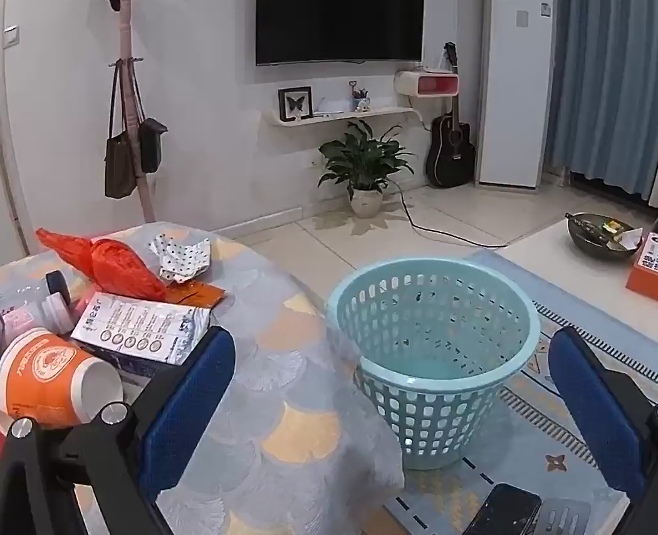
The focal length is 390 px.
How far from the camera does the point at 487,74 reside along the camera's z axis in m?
2.178

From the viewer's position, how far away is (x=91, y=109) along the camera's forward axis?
1424mm

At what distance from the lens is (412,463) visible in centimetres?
50.8

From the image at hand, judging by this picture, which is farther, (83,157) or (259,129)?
(259,129)

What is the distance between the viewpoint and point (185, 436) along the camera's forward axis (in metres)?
0.086

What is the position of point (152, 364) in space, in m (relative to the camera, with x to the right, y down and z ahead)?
(-0.136, 0.075, 0.267)

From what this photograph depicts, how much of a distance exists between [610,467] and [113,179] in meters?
1.653

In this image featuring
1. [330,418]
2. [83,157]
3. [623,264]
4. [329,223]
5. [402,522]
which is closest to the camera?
[330,418]

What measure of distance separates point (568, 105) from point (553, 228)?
175.4 cm

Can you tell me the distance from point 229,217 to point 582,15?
8.888 ft

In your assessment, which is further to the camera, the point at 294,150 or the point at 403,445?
the point at 294,150

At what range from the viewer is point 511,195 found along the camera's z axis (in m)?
2.452

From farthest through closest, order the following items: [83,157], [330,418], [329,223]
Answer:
1. [329,223]
2. [83,157]
3. [330,418]

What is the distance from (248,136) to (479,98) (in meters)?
1.756

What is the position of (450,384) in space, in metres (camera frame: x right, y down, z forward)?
(0.118, 0.121, 0.365)

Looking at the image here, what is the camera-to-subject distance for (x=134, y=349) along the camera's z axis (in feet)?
0.885

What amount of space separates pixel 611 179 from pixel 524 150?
69.3cm

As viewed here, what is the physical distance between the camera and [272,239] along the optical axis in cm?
205.9

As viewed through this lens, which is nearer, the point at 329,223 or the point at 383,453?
the point at 383,453

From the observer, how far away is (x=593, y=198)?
2334mm

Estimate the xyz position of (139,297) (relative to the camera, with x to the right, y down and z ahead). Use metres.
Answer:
(-0.165, 0.029, 0.305)

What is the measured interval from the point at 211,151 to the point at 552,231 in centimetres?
158.1

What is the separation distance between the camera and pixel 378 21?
1.850m
